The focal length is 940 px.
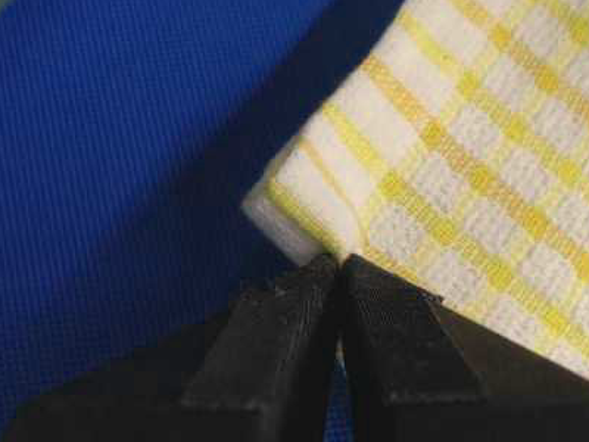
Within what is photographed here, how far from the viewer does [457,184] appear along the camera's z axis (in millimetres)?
183

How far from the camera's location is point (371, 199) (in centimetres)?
17.9

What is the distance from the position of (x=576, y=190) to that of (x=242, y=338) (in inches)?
4.03

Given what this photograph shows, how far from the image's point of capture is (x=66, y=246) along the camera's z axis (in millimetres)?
177

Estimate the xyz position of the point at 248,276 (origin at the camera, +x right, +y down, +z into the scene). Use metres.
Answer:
(-0.009, 0.011, 0.181)

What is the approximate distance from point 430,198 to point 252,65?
0.045m

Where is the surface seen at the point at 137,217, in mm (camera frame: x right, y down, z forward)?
(-30, -1, 180)

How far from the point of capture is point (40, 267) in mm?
176

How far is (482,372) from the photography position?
0.090 meters

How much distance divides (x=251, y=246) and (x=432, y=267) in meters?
0.035

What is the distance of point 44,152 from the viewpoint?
184 mm

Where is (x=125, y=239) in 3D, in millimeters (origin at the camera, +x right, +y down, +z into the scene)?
(-32, 3, 178)

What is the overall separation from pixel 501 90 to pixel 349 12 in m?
0.036

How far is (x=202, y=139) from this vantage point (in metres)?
0.186

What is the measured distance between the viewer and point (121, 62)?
0.191 m

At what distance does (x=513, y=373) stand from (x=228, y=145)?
10.7 cm

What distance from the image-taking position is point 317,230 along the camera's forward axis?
0.547 ft

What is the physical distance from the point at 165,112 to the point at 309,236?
0.140ft
